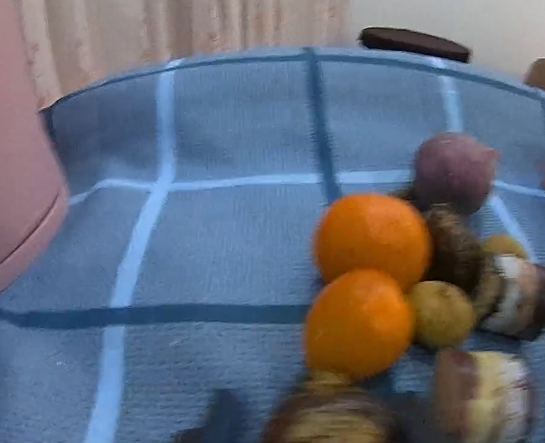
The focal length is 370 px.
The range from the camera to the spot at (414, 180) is 19.6 cm.
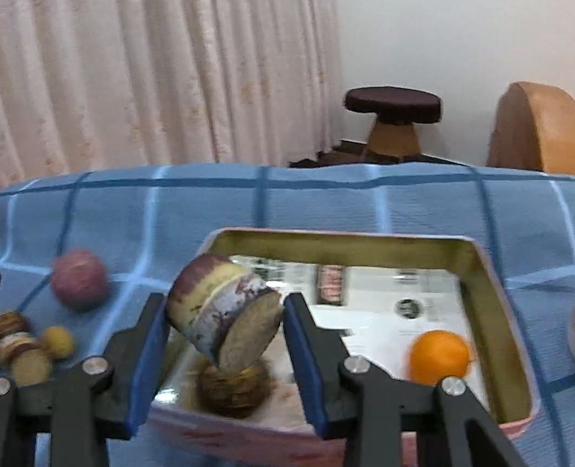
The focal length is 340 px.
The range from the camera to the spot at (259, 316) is 10.6 cm.
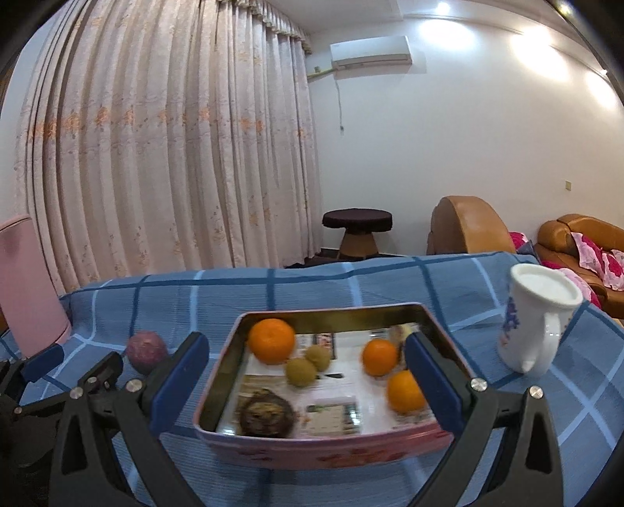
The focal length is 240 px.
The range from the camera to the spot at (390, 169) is 214.9 cm.
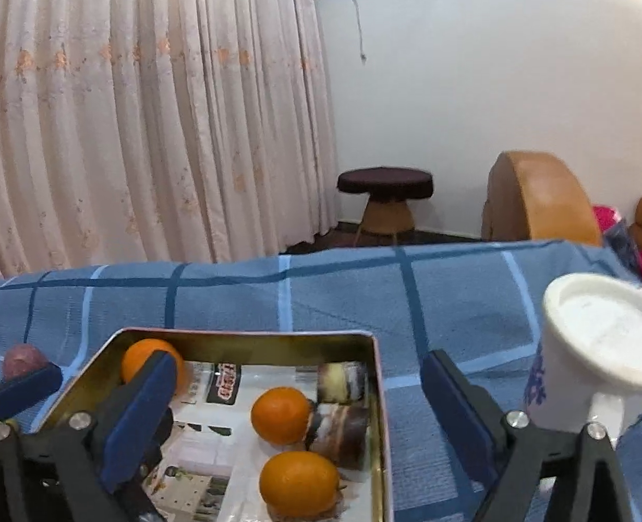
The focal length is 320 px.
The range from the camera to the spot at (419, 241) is 226.3 cm.
